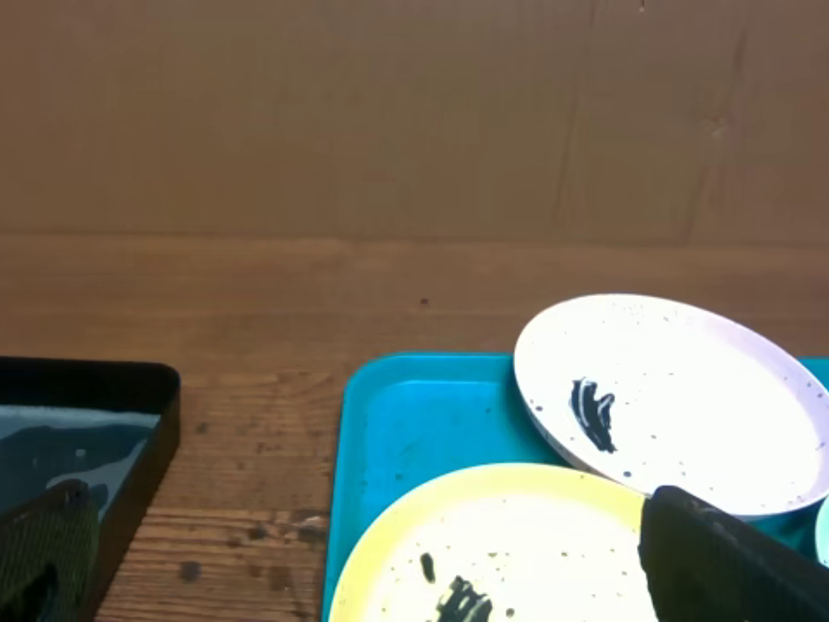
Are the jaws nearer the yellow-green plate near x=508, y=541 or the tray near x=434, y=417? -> the yellow-green plate
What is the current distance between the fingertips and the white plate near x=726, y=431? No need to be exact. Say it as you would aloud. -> three hundred thirty-one millimetres
